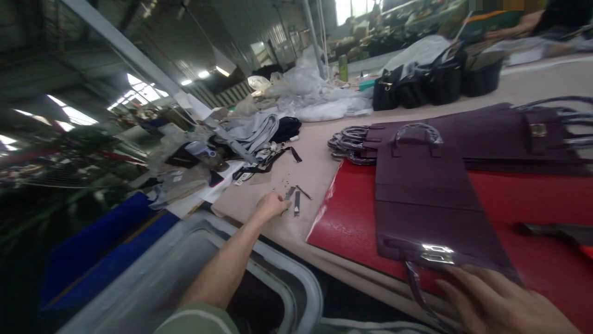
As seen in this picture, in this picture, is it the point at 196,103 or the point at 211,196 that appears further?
the point at 211,196

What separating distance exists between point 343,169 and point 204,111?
54.6 cm

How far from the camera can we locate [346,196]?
1.376ft

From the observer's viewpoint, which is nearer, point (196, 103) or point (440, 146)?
point (440, 146)

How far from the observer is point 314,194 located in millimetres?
483

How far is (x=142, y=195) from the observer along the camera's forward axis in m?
1.000

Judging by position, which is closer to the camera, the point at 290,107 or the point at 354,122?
the point at 354,122

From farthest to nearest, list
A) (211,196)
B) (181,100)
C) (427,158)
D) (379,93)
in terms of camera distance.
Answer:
(379,93)
(211,196)
(181,100)
(427,158)

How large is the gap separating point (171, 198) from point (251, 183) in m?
0.359

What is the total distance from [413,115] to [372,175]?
17.53 inches

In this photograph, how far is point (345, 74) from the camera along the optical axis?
1300 millimetres

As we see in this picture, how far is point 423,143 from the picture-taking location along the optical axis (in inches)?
15.87

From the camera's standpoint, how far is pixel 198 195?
2.085 feet

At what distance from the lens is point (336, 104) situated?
82.0cm

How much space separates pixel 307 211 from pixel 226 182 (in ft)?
1.407

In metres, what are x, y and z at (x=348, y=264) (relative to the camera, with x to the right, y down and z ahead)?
(0.127, 0.280, 0.318)

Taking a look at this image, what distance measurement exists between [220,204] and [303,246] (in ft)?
1.288

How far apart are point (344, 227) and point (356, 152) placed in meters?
0.311

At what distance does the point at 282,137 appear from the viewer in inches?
31.68

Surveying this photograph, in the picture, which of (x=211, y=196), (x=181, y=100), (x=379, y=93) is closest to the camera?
(x=181, y=100)

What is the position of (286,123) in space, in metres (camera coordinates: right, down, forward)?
(-0.016, -0.331, 0.842)

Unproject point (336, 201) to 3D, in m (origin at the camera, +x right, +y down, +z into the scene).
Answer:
(0.133, 0.130, 0.417)

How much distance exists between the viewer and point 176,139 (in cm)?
100.0
